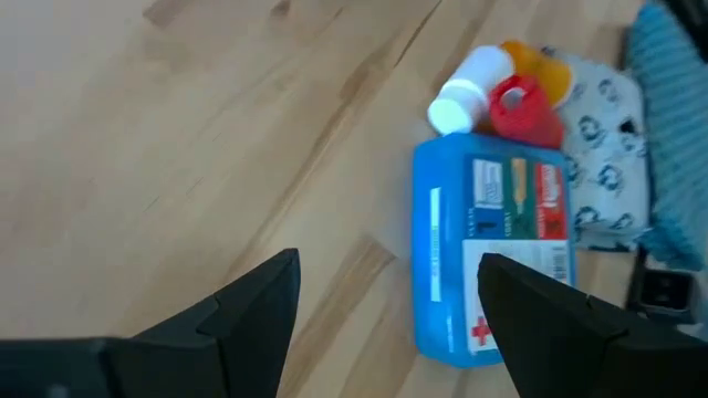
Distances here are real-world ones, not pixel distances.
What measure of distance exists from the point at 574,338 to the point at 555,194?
0.785 ft

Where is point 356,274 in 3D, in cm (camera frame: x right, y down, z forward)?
(0.0, 4.8, 23.7)

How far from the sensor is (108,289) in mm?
173

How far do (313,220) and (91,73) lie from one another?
139 millimetres

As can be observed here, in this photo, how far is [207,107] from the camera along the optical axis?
202 mm

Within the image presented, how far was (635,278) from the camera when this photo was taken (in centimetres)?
39.6

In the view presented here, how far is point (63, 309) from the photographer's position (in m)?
0.164

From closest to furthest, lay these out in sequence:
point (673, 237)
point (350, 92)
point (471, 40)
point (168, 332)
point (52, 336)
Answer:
point (168, 332)
point (52, 336)
point (350, 92)
point (471, 40)
point (673, 237)

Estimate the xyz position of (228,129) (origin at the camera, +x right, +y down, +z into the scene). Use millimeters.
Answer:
(-74, -42, 206)

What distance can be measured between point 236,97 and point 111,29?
0.068 m

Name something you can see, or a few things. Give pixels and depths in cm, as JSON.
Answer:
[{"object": "white bottle", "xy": [462, 90], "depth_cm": 25.2}]

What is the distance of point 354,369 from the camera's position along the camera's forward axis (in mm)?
231

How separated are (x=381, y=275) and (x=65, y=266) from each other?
174mm

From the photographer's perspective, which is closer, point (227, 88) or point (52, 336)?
point (52, 336)

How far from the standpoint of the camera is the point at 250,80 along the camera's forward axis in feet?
0.705

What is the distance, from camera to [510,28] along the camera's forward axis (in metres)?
0.337

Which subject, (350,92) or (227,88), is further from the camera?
(350,92)

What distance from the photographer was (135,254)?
0.179m
